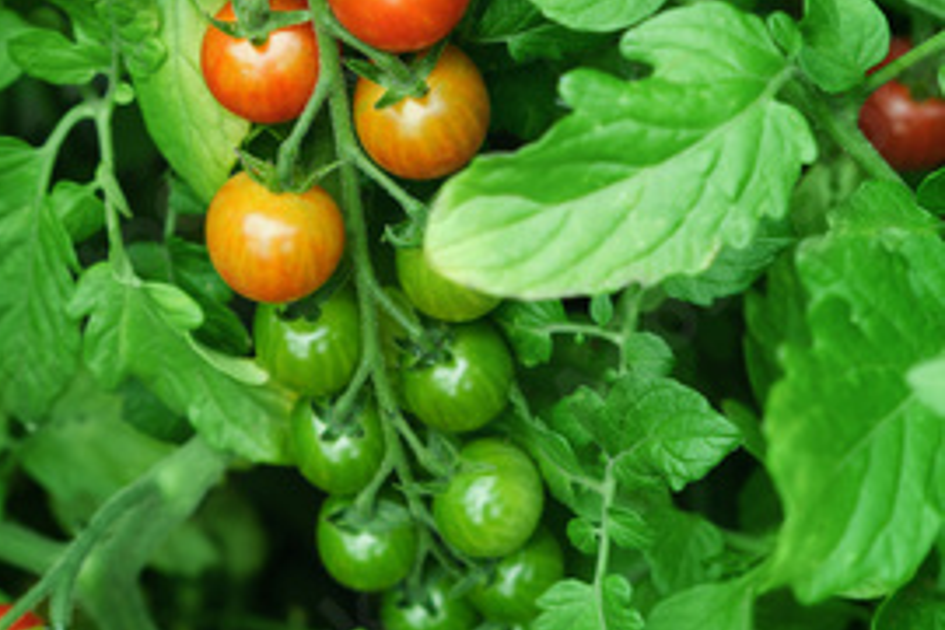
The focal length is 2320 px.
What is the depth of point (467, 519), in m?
0.46
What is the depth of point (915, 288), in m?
0.36
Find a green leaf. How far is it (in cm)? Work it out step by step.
Location: (635, 169)
Edge pixels: (446, 274), (782, 82)
Size in pixels = √((782 − 446)² + (274 − 82)²) = 387 px
Real size ≈ 6.1 cm
Distance from the camera = focal length × real size ÷ size in pixels = 2320 × 6.1 ÷ 387 = 36.6 cm
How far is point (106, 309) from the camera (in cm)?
46.7
